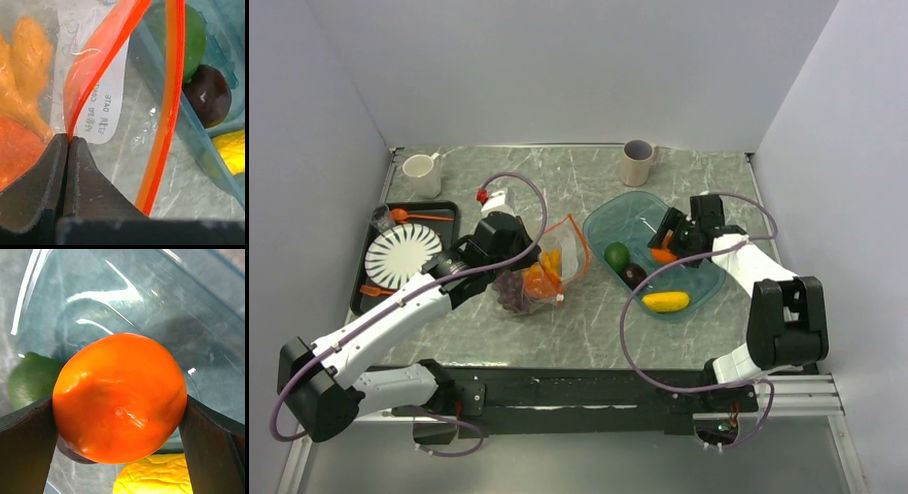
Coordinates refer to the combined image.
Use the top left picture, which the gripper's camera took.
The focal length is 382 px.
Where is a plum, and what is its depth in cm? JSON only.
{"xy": [207, 94], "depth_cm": 37.3}
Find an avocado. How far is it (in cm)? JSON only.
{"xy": [193, 39], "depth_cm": 36.1}
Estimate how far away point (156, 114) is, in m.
0.403
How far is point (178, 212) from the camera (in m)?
0.427
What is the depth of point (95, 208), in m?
0.080
